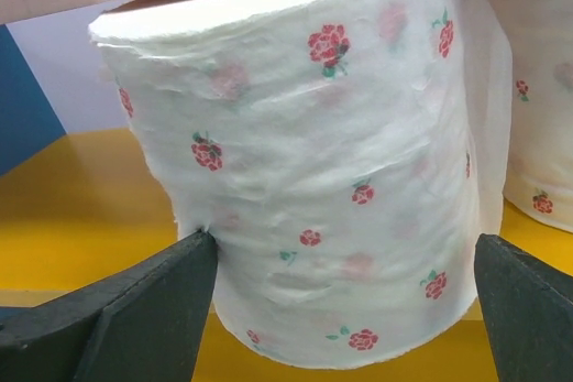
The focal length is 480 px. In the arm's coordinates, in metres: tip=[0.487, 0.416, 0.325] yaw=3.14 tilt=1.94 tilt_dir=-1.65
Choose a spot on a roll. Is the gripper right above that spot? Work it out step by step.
Roll: at (315, 79)
Where the gripper would land: (368, 332)
Gap right in the image ≈ 0.006 m, after correcting for the viewing angle (in raw pixels, the point is left of the landing spot)
Gap up in the image ≈ -0.020 m, after correcting for the viewing angle (in raw pixels, the point is above the landing spot)
Image right, in the arm's axes = (cos(yaw), sin(yaw)) = (cos(3.14), sin(3.14)) = (-1.000, 0.002)
Image up, in the arm's axes = (-sin(yaw), cos(yaw)) = (-0.002, -1.000)
Move = gap right · image right + gap up · image up = 0.006 · (-1.000, 0.002) + (-0.020) · (-0.002, -1.000) = (-0.006, 0.020) m
Target = tip + move = (0.487, 0.416) + (-0.006, 0.020) = (0.481, 0.436) m
Length of the move = √((-0.006)² + 0.020²) = 0.021 m
Lined up (within 0.02 m)? 0.021 ≥ 0.02, so no
